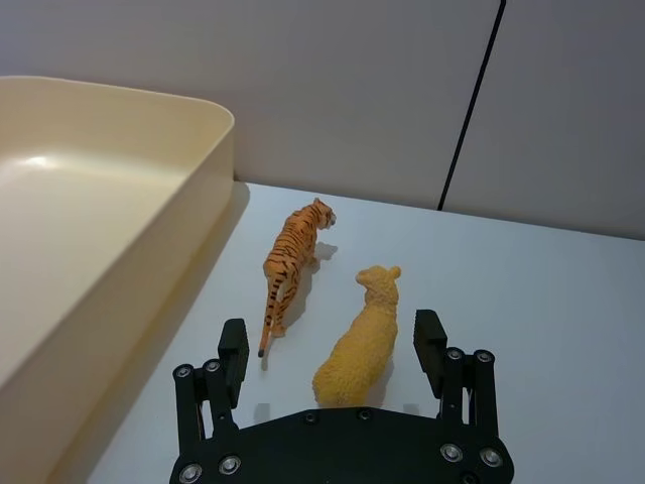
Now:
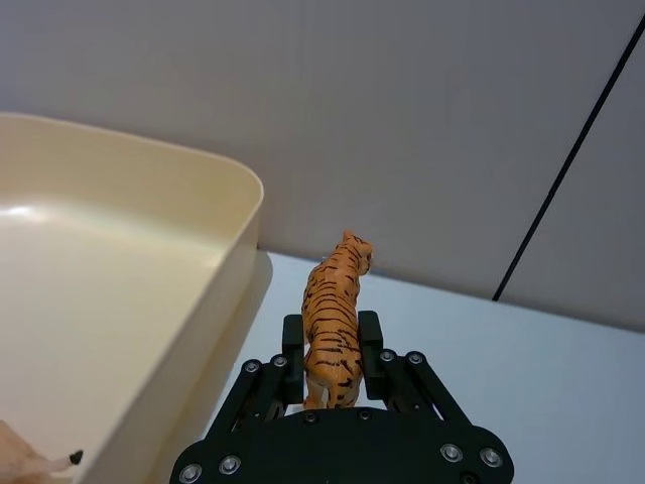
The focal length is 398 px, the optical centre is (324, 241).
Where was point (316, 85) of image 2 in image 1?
[271, 34]
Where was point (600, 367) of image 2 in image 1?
[517, 253]
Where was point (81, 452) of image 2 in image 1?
hidden
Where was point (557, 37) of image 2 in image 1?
out of view
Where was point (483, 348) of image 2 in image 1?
[421, 242]
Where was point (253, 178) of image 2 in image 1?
[226, 116]
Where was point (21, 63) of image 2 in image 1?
[27, 32]
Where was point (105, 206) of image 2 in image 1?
[106, 152]
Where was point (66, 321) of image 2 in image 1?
[84, 234]
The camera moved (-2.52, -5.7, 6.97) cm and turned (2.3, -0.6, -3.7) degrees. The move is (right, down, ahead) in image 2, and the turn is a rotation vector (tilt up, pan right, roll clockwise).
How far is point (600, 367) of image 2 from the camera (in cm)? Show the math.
Same point in image 1: (517, 253)
Lens distortion: small
With the camera's turn undone = (517, 253) rotated by (-2.3, 0.6, 3.7) degrees = (521, 282)
Parallax in y = 282 − 367 = -85 px
Pixels from centre = 282 − 241 = 41 px
Depth = (focal length × move down − pixels from centre × move ahead) ÷ parallax = (398 × (-5.7) − 41 × 6.97) ÷ (-85) = (-2268.6 − 285.77) ÷ (-85) = -2554.37 ÷ (-85) = 30.1 cm
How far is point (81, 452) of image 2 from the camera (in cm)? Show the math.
Same point in image 1: hidden, so can't triangulate
Estimated depth ≈ 19.8 cm
